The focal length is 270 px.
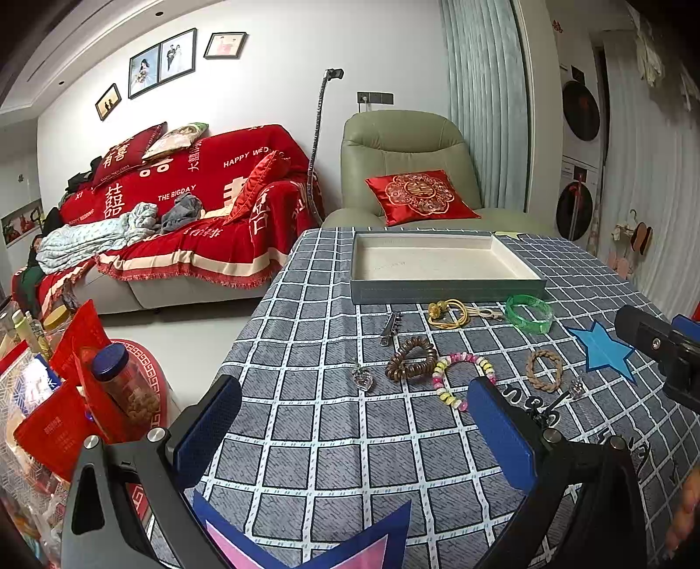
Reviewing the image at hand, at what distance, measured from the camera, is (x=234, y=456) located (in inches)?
6.81

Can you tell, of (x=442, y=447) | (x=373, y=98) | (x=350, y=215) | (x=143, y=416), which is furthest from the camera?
(x=373, y=98)

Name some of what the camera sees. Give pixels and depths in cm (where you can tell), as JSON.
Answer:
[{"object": "heart-shaped pendant", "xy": [362, 379], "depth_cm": 24.1}, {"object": "silver hair clip", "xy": [390, 329], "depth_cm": 29.7}, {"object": "brown spiral hair tie", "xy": [411, 359]}]

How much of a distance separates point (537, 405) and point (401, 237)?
0.398 metres

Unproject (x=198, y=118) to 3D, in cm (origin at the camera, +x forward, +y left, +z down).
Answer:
(140.7, 113.2, -132.6)

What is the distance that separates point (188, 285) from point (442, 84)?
2.120 m

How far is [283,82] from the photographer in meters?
1.383

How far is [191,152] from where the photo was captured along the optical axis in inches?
52.26

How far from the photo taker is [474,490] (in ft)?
0.457

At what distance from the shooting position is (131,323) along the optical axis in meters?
1.256

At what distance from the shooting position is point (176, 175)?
1.348 metres

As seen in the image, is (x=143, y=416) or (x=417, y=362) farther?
(x=143, y=416)

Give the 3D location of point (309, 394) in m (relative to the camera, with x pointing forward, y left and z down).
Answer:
(0.234, 0.039, 0.086)

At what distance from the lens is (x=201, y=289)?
3.619 ft

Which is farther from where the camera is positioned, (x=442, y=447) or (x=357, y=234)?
(x=357, y=234)

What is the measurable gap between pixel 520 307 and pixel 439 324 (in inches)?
5.47

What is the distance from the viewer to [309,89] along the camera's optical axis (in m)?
1.434

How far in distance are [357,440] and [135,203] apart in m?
2.074
